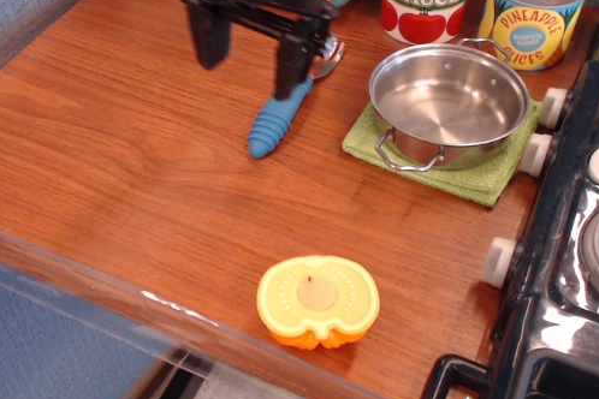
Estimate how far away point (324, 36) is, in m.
0.41
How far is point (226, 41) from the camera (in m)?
0.47
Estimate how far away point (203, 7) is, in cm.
42.5
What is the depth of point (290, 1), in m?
0.40
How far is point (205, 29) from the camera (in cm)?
43.5
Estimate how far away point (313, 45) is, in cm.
41.0
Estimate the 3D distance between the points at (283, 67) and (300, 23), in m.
0.03
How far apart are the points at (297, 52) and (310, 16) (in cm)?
2.2
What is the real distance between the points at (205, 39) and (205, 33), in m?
0.005
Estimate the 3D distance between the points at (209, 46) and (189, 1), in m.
0.03
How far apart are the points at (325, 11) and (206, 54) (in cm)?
9.0
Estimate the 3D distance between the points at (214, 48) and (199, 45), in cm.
1.1
